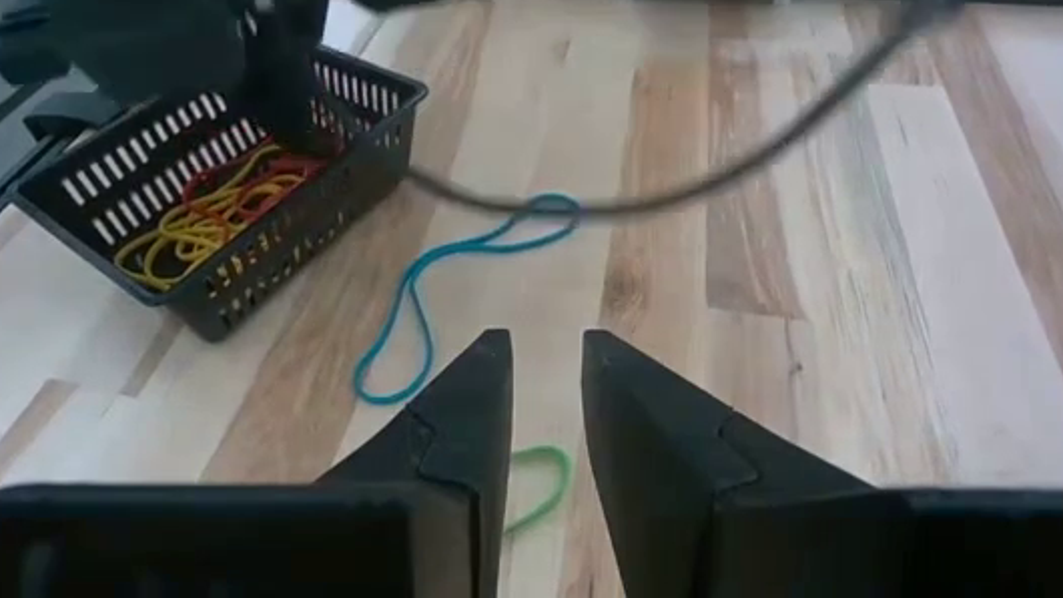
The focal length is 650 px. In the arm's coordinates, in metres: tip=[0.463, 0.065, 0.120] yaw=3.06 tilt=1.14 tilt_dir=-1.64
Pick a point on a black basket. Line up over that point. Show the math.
Black basket: at (103, 195)
Where the gripper would land: (532, 596)
Offset right in the picture ≈ -0.193 m
Offset up in the picture ≈ 0.161 m
Picture right, in the arm's axes = (cos(yaw), sin(yaw)) = (cos(3.06), sin(3.06)) = (-0.997, 0.082)
Picture up, in the arm's axes = (-sin(yaw), cos(yaw)) = (-0.082, -0.997)
Move = offset right × picture right + offset up × picture up = -0.193 × (-0.997, 0.082) + 0.161 × (-0.082, -0.997) = (0.179, -0.176) m
New position = tip + move = (0.463, 0.065) + (0.179, -0.176) = (0.642, -0.111) m
Length of the move = √(0.179² + (-0.176)²) = 0.251 m
Already lined up (within 0.02 m)? 0.251 ≥ 0.02, so no
